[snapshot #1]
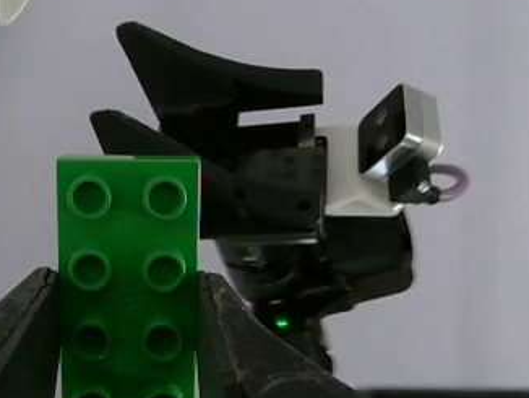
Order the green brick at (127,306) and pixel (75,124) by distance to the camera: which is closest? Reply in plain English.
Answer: Pretty sure it's the green brick at (127,306).
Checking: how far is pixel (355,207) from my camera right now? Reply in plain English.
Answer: 15 inches.
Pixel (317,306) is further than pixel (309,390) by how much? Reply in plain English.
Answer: by 14 inches
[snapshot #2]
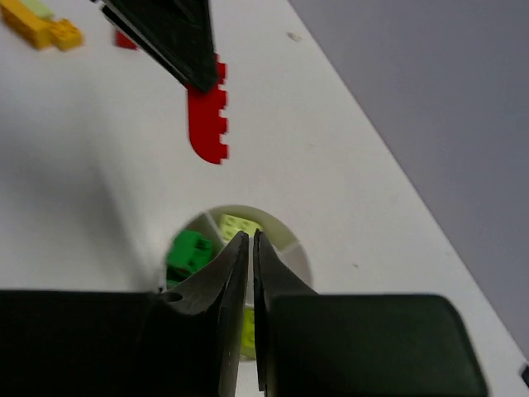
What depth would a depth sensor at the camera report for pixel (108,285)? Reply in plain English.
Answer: Looks like 13 inches.
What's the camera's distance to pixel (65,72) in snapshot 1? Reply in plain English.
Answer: The camera is 27 inches from pixel (65,72) in snapshot 1.
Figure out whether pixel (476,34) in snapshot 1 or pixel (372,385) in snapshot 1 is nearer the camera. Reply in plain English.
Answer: Pixel (476,34) in snapshot 1 is closer to the camera.
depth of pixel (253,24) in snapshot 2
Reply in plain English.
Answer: Depth: 24 inches.
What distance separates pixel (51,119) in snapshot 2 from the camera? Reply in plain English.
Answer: The camera is 15 inches from pixel (51,119) in snapshot 2.
